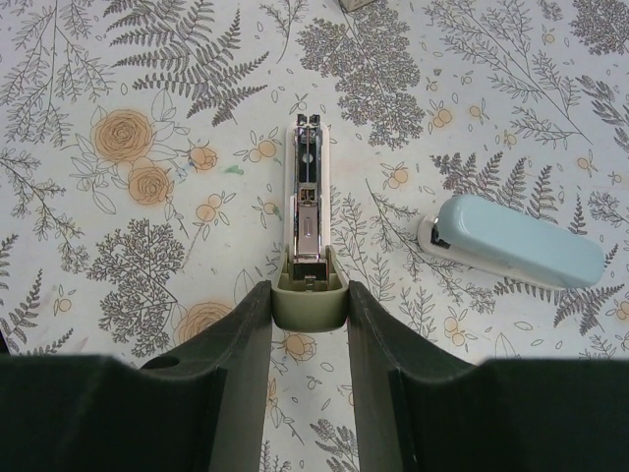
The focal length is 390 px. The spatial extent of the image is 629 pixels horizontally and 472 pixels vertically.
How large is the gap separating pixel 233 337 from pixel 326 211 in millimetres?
172

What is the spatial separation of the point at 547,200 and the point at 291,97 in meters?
0.197

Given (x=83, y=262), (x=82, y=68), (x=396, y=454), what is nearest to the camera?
(x=396, y=454)

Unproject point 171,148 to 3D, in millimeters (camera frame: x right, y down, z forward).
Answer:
(-97, -62, 262)

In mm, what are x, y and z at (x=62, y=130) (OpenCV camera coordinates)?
(-171, -75, 259)

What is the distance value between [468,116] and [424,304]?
143mm

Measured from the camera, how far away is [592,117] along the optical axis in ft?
0.956

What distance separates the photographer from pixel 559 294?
25.9cm

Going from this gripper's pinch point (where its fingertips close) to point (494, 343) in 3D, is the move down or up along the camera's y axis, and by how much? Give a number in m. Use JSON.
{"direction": "down", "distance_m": 0.048}

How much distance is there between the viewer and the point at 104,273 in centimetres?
24.1

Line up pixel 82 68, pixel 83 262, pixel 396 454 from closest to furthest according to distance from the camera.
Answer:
pixel 396 454 < pixel 83 262 < pixel 82 68

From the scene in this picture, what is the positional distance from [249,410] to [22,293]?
230 millimetres

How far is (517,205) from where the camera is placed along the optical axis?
271mm

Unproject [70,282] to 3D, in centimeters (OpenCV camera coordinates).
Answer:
(-15.2, 2.6, 23.8)

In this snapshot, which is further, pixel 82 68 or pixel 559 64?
pixel 559 64

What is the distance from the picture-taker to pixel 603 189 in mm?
279

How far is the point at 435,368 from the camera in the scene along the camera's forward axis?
0.071 m

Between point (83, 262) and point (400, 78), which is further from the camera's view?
point (400, 78)

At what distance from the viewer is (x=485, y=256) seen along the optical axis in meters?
0.223

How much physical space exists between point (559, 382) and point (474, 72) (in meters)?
0.313

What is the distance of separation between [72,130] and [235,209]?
12.5cm

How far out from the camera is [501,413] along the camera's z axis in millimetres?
31

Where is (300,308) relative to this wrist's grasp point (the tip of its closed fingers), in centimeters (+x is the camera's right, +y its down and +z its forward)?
(-0.4, 0.4, -1.7)

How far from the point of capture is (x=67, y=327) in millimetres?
232

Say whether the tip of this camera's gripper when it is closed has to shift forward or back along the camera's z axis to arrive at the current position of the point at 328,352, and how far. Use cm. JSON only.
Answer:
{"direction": "forward", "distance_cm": 9.1}

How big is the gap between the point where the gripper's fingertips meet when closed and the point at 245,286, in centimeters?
10.5

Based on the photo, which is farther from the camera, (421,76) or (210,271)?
(421,76)
